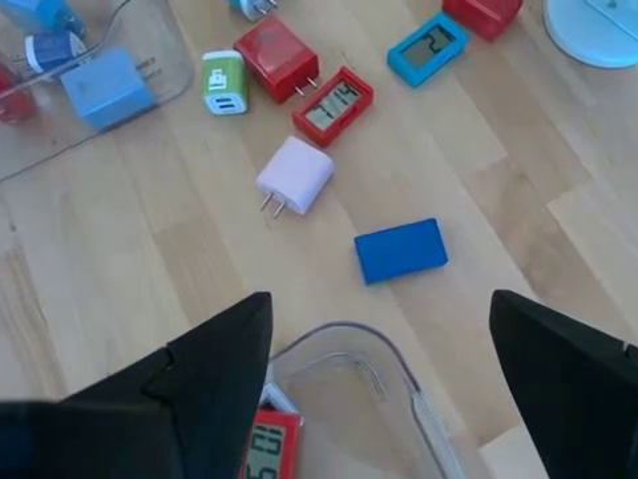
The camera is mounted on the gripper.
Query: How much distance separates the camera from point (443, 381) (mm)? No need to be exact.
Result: about 298 millimeters
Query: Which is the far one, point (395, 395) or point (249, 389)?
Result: point (395, 395)
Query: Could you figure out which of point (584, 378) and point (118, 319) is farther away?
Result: point (118, 319)
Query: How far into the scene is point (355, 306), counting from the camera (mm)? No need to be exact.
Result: about 317 millimeters
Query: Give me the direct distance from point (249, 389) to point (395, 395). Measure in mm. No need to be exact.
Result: about 233 millimeters
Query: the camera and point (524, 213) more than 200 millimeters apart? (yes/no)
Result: yes
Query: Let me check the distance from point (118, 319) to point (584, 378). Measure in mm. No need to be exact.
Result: about 324 millimeters
